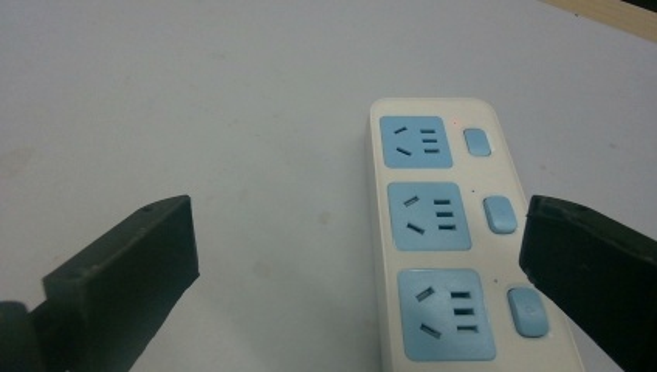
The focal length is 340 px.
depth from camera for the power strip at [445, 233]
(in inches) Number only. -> 5.8
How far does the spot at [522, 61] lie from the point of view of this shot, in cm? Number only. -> 25.0
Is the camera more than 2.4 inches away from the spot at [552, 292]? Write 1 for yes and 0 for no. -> 1
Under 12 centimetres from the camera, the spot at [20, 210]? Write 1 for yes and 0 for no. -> 0
